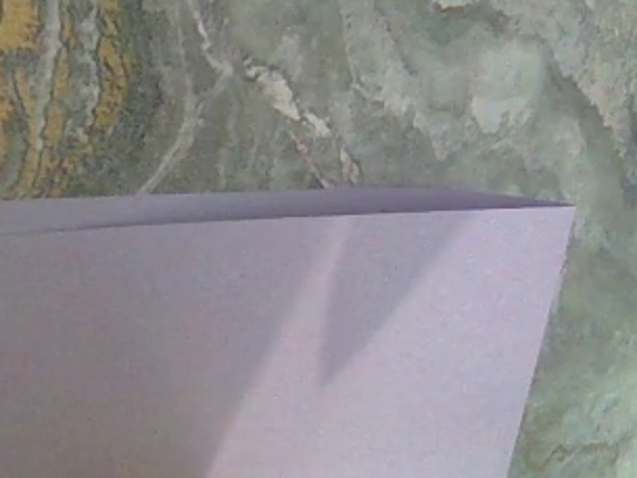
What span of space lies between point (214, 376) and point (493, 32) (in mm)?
72

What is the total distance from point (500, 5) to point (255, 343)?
0.225 feet

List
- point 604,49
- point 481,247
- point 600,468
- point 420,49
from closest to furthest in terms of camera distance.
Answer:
point 420,49
point 481,247
point 604,49
point 600,468

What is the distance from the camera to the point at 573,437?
20.0 centimetres

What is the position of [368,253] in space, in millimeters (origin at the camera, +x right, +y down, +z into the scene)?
(6, 2, 114)

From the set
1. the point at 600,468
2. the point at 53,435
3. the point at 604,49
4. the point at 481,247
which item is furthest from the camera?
the point at 600,468

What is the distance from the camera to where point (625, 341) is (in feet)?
0.705

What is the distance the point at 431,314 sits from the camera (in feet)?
0.429

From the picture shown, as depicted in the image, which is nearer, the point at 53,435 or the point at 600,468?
the point at 53,435

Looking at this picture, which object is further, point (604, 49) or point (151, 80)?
point (604, 49)

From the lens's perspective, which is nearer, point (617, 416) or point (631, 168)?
point (631, 168)

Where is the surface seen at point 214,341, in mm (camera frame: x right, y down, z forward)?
(-12, 12, 94)

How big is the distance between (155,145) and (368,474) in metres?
0.068

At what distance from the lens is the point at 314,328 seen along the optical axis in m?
0.108

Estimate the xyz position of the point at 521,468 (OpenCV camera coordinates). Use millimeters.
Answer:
(42, 49, 180)

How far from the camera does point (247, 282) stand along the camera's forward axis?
0.096m

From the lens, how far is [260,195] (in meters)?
0.097

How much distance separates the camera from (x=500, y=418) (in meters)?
0.161

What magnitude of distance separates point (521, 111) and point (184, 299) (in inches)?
3.12

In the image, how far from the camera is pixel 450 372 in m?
0.140

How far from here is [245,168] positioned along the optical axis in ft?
0.310
